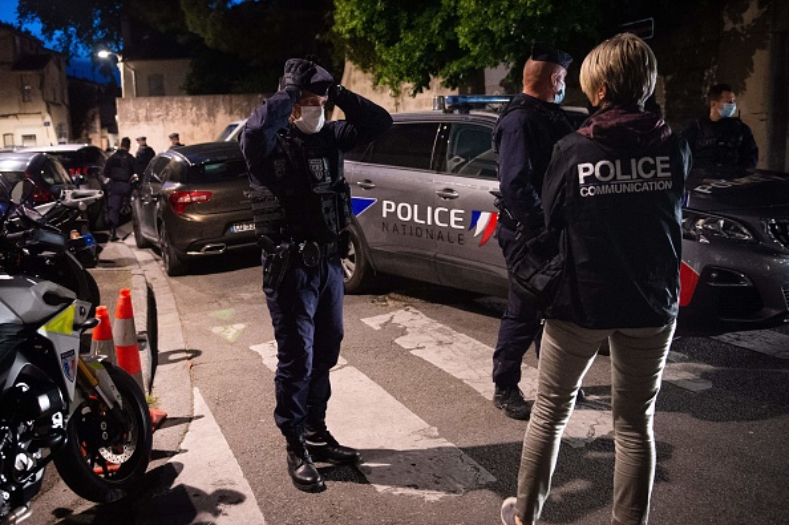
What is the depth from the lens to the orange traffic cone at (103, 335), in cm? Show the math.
Edges: (104, 305), (112, 363)
Real span across the view ≈ 33.3 cm
Span in the image = √((112 - 104)² + (363 - 305)²) = 59 px
Focal length ≈ 790 px
Distance from the camera = focal length × real span / span in the image = 790 × 33.3 / 59 = 445.9 cm
